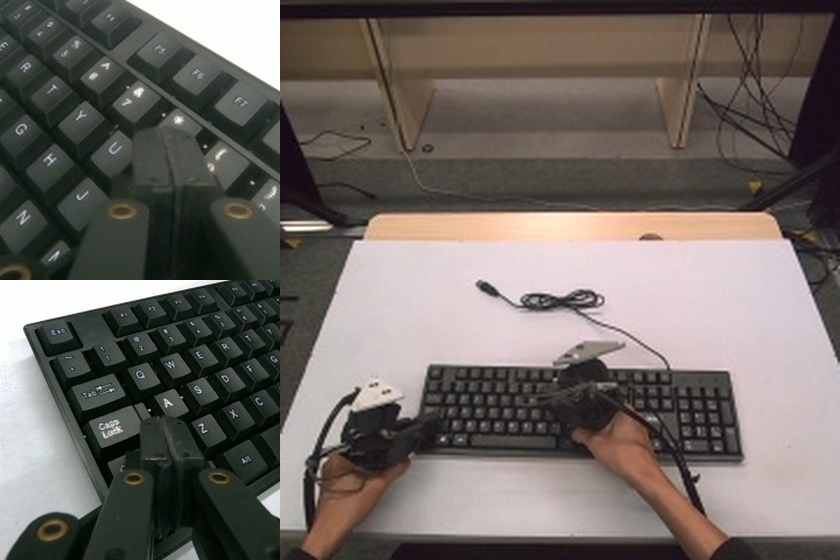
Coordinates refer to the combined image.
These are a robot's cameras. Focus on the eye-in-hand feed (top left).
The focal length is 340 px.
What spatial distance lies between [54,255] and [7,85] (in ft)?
0.251

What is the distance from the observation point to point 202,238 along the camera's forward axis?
0.074 meters

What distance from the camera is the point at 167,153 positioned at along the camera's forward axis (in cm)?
8.6

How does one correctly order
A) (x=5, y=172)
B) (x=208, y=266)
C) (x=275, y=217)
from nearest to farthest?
(x=208, y=266)
(x=275, y=217)
(x=5, y=172)

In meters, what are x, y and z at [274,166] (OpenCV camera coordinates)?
(0.042, 0.008, 0.107)

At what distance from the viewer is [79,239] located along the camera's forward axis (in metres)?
0.106

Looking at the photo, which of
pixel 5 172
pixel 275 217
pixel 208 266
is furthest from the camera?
pixel 5 172

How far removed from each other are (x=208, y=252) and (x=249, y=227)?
1.2 cm

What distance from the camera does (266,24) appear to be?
15.8 cm

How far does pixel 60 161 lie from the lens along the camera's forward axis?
11.7 cm

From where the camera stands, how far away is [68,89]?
0.428ft

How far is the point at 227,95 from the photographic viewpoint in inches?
4.59

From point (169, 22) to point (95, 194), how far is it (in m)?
0.099

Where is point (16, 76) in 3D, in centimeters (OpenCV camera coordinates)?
(-5.1, -2.6, 13.8)

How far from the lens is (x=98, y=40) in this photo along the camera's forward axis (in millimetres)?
143

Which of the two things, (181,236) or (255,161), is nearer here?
(181,236)

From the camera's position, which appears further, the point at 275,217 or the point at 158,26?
the point at 158,26

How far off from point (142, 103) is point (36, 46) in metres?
0.057

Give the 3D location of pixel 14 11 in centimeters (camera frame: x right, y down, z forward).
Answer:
(-5.8, -6.0, 15.6)

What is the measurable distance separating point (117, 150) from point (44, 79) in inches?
1.87

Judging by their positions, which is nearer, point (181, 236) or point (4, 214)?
point (181, 236)

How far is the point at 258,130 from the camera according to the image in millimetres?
112

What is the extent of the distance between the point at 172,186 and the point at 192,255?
0.057 ft
